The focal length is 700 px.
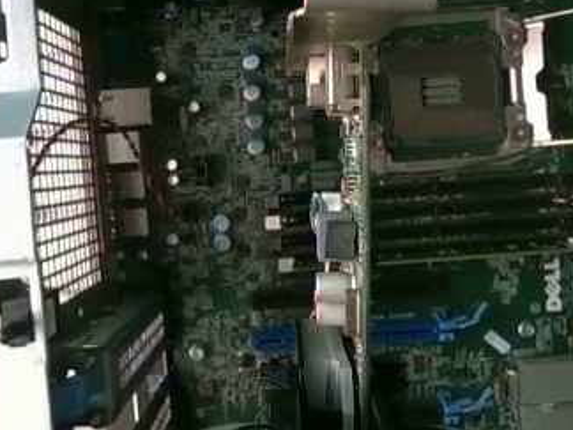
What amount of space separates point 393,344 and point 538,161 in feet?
0.377

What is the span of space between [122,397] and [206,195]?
117mm

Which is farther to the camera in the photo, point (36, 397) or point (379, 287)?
point (379, 287)

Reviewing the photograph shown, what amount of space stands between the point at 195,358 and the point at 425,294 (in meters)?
0.119

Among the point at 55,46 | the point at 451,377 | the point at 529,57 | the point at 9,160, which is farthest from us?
the point at 451,377

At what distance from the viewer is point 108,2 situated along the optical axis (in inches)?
12.39

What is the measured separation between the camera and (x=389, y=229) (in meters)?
0.340

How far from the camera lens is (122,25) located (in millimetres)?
339

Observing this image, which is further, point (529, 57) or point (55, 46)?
point (529, 57)

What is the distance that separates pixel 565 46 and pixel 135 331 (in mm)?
242

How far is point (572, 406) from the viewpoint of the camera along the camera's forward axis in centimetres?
34.4

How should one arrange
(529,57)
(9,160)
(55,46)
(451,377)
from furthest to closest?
(451,377) → (529,57) → (55,46) → (9,160)

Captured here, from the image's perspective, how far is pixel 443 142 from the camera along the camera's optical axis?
339mm

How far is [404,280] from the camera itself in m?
0.345

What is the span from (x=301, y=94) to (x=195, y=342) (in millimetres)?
134

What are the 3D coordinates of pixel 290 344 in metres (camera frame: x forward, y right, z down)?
(0.343, 0.002, 0.063)

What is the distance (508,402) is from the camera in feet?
1.144

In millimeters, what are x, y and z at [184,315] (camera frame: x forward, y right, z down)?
(351, -51, 50)

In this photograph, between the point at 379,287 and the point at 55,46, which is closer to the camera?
the point at 55,46

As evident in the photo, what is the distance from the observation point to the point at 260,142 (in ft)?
1.094

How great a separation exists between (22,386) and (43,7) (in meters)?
0.141

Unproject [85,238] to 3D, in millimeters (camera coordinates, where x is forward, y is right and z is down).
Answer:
(294, -84, 10)

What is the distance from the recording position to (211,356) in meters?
0.352
